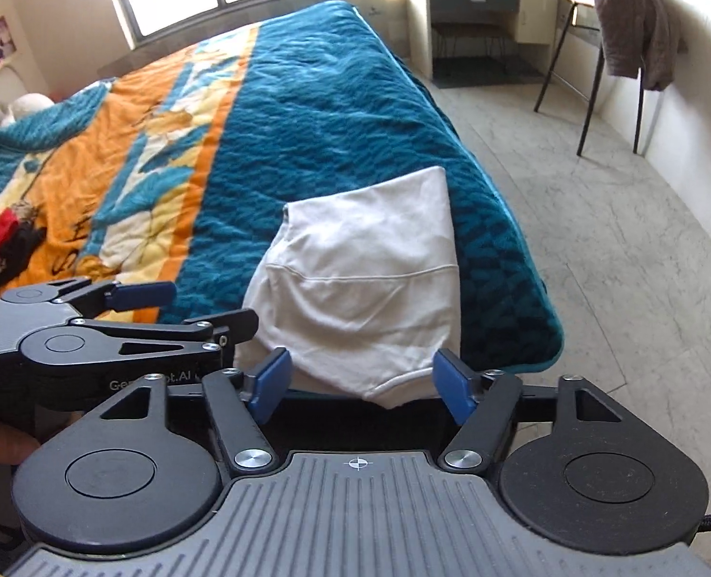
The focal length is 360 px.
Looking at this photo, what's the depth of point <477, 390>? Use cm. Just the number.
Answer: 9.0
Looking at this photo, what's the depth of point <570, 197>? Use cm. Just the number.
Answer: 122.3
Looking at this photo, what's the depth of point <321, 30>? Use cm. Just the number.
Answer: 107.1
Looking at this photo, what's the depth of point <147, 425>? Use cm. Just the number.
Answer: 6.2
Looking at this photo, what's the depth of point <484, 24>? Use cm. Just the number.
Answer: 172.7
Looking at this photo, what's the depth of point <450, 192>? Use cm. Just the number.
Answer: 42.6
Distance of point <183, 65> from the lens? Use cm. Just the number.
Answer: 114.3
